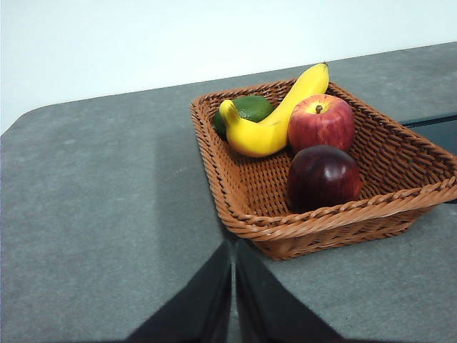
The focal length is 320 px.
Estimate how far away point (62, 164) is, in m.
0.449
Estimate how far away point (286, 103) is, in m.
0.397
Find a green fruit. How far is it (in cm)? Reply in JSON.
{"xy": [254, 108], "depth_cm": 40.8}
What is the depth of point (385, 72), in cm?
64.5
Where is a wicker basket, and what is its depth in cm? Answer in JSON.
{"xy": [408, 174], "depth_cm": 29.1}
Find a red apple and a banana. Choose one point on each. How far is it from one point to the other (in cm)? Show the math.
Red apple: pixel (323, 117), depth ≈ 32.6 cm
Banana: pixel (262, 138), depth ≈ 35.5 cm
Gap in the image plane ≈ 6.1 cm
Depth gap = 35.5 - 32.6 = 2.9 cm
Distance = √(gap in the image plane² + depth gap²) = √(6.1² + 2.9²) = 6.8 cm
